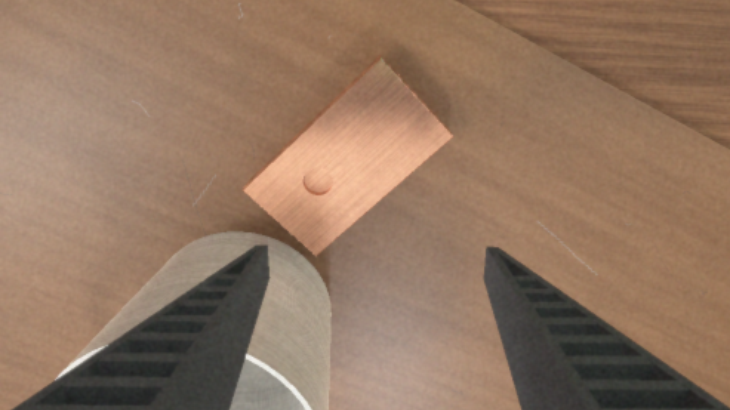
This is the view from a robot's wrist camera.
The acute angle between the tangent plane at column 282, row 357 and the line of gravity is 3°.
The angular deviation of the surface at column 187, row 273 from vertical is 4°.
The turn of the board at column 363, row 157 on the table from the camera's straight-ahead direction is 44°.
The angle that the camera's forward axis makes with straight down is 23°.
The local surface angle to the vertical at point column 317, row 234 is 90°.
